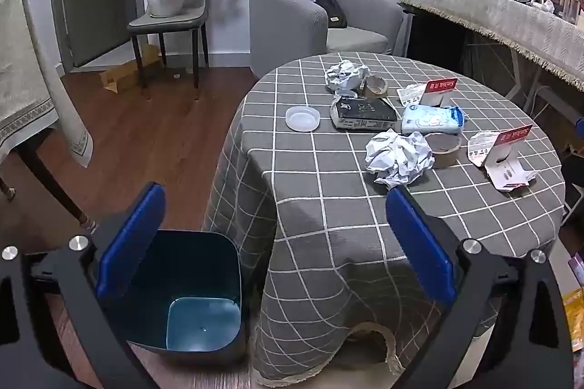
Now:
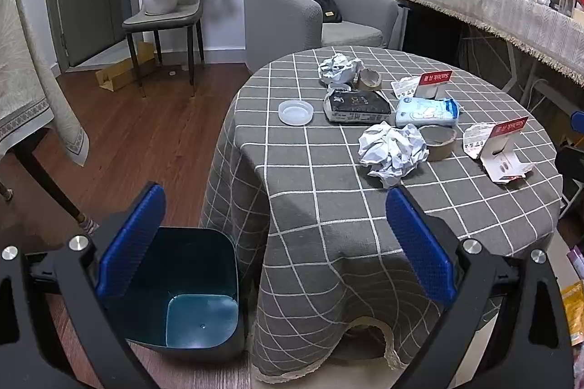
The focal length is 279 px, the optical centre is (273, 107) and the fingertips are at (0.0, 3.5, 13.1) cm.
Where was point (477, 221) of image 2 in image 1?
[481, 228]
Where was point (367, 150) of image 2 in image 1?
[373, 157]
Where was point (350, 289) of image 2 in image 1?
[354, 295]
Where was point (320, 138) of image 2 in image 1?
[327, 145]
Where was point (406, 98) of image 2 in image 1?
[412, 105]
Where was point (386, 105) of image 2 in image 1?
[392, 113]
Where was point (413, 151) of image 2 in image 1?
[419, 158]
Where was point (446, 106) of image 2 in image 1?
[452, 114]
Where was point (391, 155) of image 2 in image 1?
[397, 163]
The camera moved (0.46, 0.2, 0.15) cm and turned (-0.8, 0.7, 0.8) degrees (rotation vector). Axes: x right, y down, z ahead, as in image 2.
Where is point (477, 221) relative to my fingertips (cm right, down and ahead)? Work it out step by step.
Same point in image 1: (481, 228)
Lens distortion: too large to triangulate
Estimated depth ~ 17.7 cm
Right of the camera ~ 17.5 cm
Down from the camera ~ 9.9 cm
Offset = (right, down, depth) - fingertips = (17.5, 9.9, 17.7) - (0.0, 3.5, 13.1) = (17.5, 6.4, 4.6) cm
Is that point where the fingertips would close? no
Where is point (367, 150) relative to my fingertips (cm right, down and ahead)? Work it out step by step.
Same point in image 1: (373, 157)
Lens distortion: small
Corrected for the turn = (373, 157) rotated by (0.8, -0.7, -0.8) degrees = (370, 151)
Shift in x = 370 - 367 = 3 px, too small to triangulate
Estimated depth ~ 22.8 cm
Right of the camera ~ 8.0 cm
Down from the camera ~ 3.7 cm
Offset = (right, down, depth) - fingertips = (8.0, 3.7, 22.8) - (0.0, 3.5, 13.1) = (8.0, 0.2, 9.7) cm
Is that point where the fingertips would close? no
